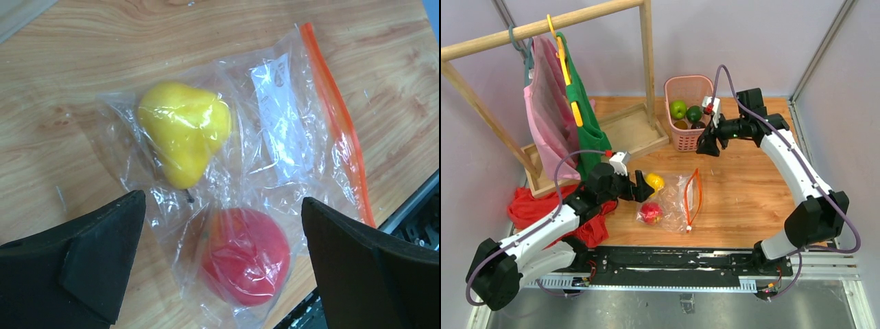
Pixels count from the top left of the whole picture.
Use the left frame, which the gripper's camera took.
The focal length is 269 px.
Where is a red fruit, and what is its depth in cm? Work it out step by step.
Position in the image: (244, 255)
Edges: (234, 303), (260, 212)
Apparent span = sqrt((260 - 234)**2 + (303 - 212)**2) = 95 px
Real span ~ 7.2 cm
Distance from the camera = focal length * real span / apparent span = 269 * 7.2 / 95 = 20.4 cm
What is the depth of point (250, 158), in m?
0.296
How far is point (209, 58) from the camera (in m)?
0.292
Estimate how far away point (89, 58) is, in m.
0.235
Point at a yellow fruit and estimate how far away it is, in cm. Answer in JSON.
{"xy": [184, 130], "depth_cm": 19.9}
